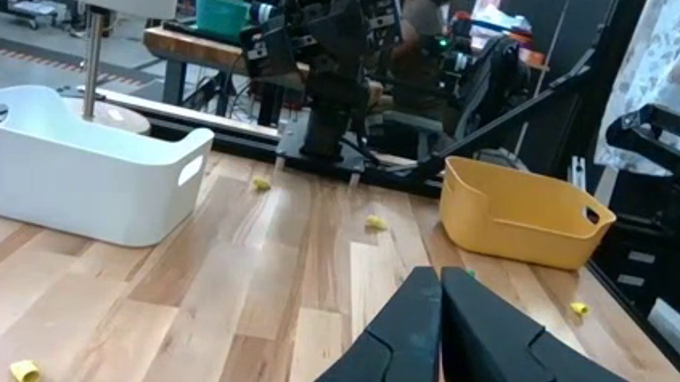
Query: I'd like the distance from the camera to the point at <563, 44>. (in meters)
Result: 3.84 m
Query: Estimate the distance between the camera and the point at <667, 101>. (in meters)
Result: 2.25 m
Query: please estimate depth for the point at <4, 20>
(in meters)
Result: 5.17 m
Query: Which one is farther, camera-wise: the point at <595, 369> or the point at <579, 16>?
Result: The point at <579, 16>
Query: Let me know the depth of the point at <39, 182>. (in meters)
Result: 0.45 m
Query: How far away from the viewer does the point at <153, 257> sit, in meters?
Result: 0.46 m
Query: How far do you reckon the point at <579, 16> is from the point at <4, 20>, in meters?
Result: 5.09 m
